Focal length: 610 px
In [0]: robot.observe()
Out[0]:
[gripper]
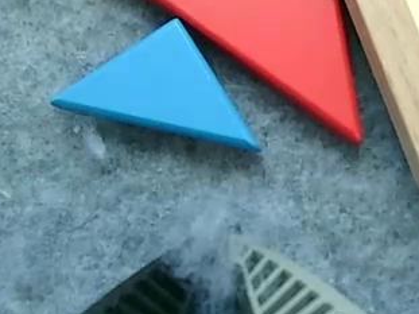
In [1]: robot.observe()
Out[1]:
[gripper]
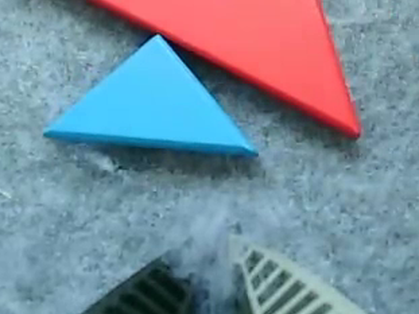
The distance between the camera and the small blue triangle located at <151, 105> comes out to 13 centimeters.
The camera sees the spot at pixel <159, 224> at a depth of 14 centimeters.
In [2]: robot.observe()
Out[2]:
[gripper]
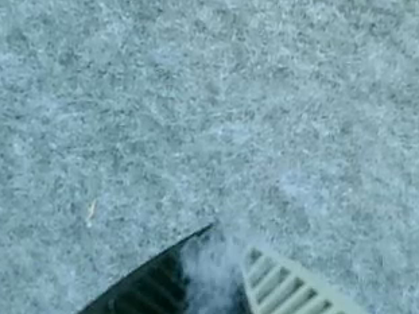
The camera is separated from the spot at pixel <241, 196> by 16 centimeters.
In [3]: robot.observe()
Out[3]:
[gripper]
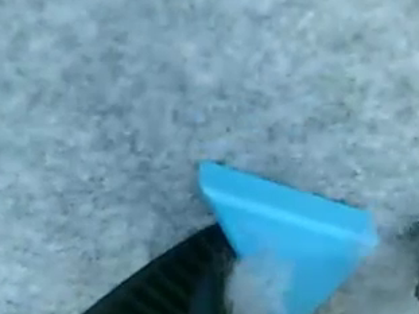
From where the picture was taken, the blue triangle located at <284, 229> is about 10 centimeters away.
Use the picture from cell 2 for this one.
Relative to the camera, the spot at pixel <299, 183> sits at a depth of 16 centimeters.
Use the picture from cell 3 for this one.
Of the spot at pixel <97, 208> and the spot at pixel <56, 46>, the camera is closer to the spot at pixel <56, 46>.
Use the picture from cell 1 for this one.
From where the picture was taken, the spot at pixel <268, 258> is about 12 centimeters away.
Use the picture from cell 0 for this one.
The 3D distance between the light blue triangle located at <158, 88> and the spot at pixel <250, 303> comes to 5 centimeters.
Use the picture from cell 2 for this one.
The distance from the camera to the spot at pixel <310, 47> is 16 centimeters.
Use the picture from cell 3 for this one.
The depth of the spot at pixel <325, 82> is 9 centimeters.
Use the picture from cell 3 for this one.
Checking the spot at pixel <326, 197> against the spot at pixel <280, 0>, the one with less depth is the spot at pixel <280, 0>.
